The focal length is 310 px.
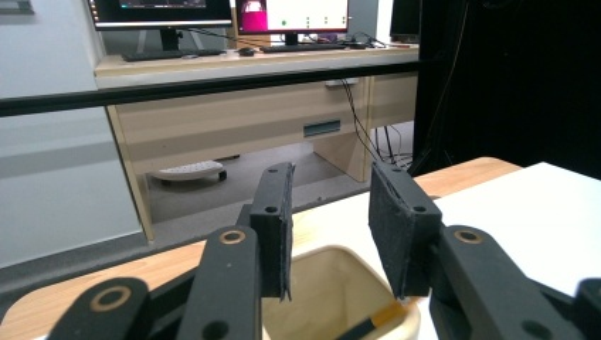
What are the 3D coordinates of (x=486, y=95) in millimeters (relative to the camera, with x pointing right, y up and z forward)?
(871, 350, 1432)

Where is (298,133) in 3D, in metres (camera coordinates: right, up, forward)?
(-0.013, 0.182, 1.545)

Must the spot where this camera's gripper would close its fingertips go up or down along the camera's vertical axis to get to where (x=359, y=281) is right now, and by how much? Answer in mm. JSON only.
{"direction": "down", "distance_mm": 64}

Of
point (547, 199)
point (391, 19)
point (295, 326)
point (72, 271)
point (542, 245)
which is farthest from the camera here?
point (391, 19)

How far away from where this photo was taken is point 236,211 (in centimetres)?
158.9

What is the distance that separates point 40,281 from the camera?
114.4 centimetres

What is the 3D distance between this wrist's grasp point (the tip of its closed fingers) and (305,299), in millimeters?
127

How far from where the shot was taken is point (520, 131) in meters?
1.341

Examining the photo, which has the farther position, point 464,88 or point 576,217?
point 464,88

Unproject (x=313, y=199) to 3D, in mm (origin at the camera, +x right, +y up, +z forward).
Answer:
(71, -157, 1683)

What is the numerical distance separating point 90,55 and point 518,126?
5.625ft

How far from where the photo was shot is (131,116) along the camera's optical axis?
118.1 centimetres

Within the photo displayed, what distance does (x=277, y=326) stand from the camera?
0.682 feet

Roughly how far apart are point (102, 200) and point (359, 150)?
1282 mm

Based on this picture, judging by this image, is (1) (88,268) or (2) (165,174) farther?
(2) (165,174)

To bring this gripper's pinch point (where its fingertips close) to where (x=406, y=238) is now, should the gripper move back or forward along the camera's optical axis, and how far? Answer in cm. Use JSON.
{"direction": "back", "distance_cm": 3.6}

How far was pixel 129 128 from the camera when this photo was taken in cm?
119.4

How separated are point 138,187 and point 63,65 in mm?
512

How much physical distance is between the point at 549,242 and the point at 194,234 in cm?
133.9

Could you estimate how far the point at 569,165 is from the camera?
1.206 metres

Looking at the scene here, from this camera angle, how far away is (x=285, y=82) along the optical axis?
1.062m

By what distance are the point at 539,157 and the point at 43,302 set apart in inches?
64.11

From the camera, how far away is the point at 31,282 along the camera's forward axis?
1137 millimetres

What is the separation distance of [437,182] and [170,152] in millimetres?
1104

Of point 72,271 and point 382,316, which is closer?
point 382,316

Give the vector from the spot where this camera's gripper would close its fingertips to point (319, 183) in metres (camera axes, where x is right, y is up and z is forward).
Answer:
(0.102, -0.072, 1.728)

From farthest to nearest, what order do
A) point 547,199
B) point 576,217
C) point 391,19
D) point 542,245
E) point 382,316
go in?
point 391,19, point 547,199, point 576,217, point 542,245, point 382,316
